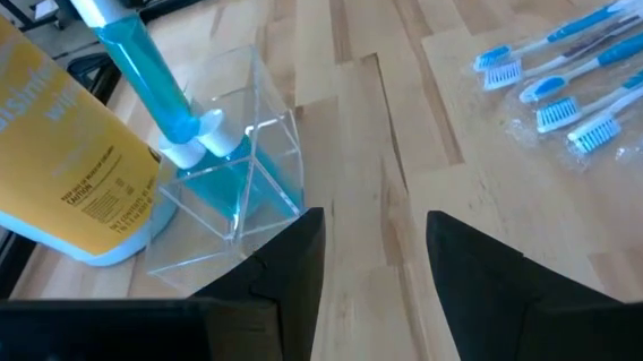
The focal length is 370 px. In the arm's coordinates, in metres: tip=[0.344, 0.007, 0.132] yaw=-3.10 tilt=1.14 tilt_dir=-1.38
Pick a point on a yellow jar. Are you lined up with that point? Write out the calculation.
Yellow jar: at (57, 146)
Spot straight below the gripper: (433, 351)
Offset right in the picture ≈ -0.204 m
Offset up in the picture ≈ 0.104 m
Picture right, in the arm's axes = (cos(yaw), sin(yaw)) = (cos(-3.10), sin(-3.10)) = (-0.999, -0.042)
Picture up, in the arm's axes = (-sin(yaw), cos(yaw)) = (0.042, -0.999)
Move = offset right * picture right + offset up * picture up = -0.204 * (-0.999, -0.042) + 0.104 * (0.042, -0.999) = (0.208, -0.095) m
Goal = tip + move = (0.344, 0.007) + (0.208, -0.095) = (0.552, -0.088) m
Distance to move = sqrt(0.208^2 + (-0.095)^2) = 0.229 m
Lined up (within 0.02 m)? 0.229 >= 0.02, so no
